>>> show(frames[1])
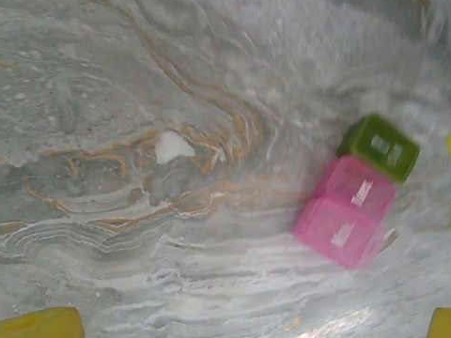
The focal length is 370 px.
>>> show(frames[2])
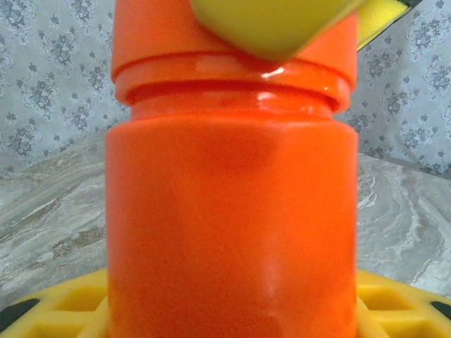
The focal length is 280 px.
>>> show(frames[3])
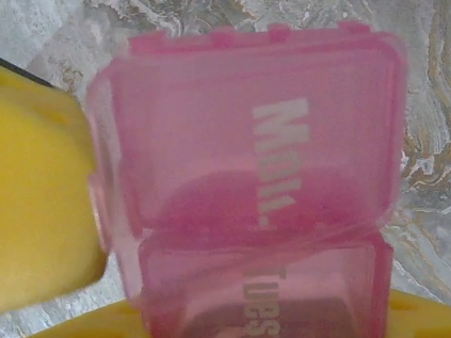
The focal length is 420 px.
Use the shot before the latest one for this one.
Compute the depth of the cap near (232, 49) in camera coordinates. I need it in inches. 1.8 inches
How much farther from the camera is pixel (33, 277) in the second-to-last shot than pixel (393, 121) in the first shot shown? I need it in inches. 2.6 inches
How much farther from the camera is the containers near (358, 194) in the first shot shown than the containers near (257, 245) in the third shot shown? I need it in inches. 5.6 inches
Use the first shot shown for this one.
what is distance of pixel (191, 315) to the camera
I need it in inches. 8.1 inches
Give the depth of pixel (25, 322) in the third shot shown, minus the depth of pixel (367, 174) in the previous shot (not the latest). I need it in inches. -7.7 inches
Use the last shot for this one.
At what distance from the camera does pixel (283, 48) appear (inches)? 2.2 inches
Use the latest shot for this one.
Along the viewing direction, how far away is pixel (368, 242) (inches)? 2.5 inches
